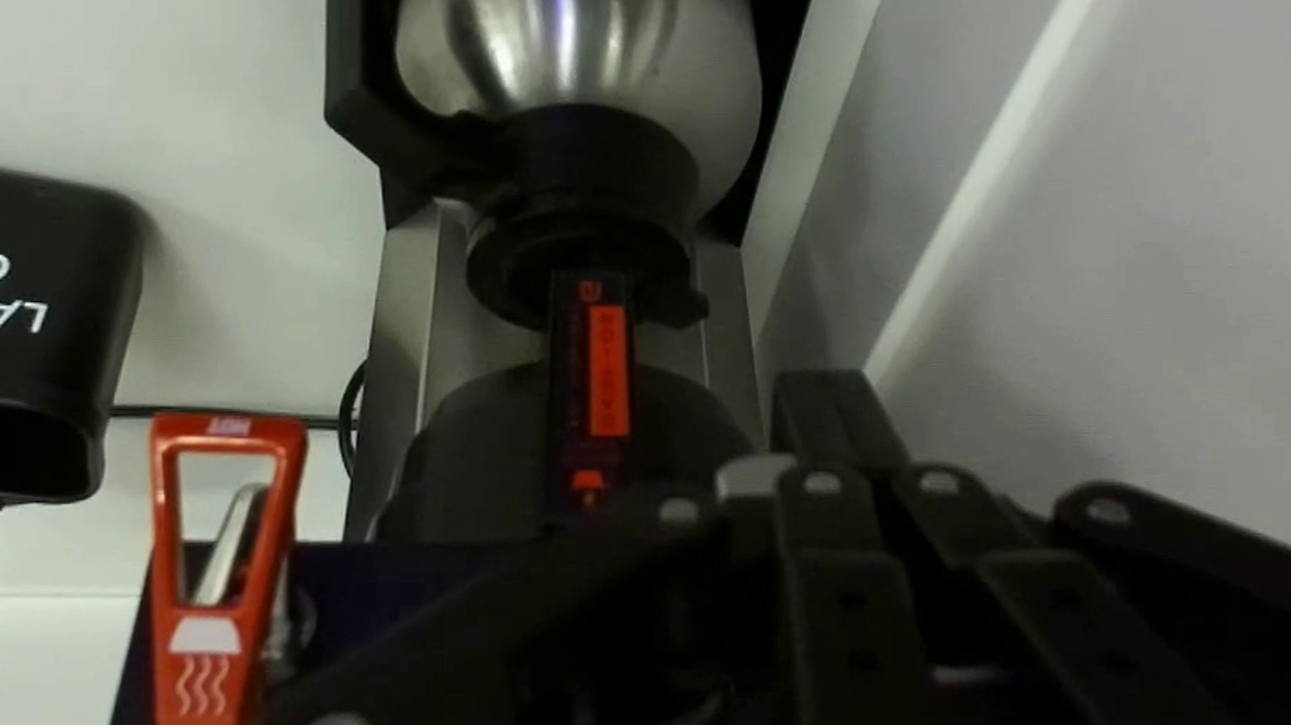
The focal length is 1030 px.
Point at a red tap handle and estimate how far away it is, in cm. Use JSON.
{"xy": [209, 634], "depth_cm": 18.5}
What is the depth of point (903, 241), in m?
0.503
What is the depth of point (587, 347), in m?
0.281
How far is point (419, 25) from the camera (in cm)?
43.2
